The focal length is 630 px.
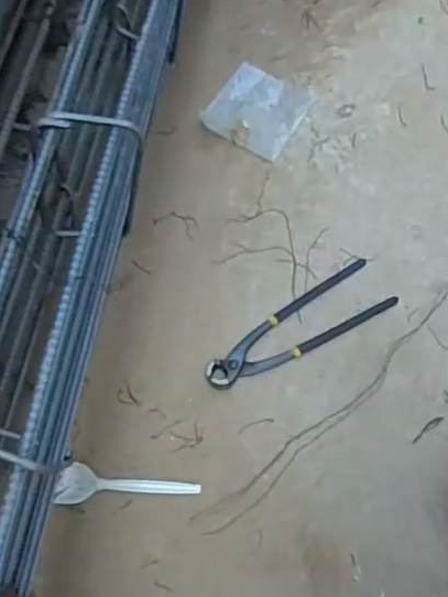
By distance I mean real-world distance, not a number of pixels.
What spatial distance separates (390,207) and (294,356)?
21.5 cm

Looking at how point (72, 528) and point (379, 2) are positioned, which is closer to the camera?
point (72, 528)

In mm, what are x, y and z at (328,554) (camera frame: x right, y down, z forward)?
(97, 237, 561)

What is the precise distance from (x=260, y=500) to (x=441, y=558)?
175mm

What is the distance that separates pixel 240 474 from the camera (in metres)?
0.597

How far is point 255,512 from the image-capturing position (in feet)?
1.904

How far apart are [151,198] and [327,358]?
10.76 inches

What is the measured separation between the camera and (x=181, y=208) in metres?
0.736

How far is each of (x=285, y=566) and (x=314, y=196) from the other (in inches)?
16.03

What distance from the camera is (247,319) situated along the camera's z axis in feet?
2.175

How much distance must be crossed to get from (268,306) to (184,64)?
351mm

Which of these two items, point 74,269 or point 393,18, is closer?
point 74,269

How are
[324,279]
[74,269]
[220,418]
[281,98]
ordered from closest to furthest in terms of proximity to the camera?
[74,269], [220,418], [324,279], [281,98]

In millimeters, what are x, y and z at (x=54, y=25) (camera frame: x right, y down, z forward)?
(-149, -238, 591)

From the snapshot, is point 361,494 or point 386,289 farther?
point 386,289

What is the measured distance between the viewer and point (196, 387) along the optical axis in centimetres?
64.0

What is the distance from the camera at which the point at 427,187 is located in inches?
29.01

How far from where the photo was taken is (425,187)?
0.738 meters

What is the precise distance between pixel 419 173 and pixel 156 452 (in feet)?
1.432

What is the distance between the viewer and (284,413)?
24.69 inches

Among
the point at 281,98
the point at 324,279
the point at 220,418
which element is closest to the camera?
the point at 220,418

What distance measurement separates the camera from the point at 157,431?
2.044 feet

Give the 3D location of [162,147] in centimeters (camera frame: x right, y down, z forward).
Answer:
(-7.2, -17.5, 76.7)
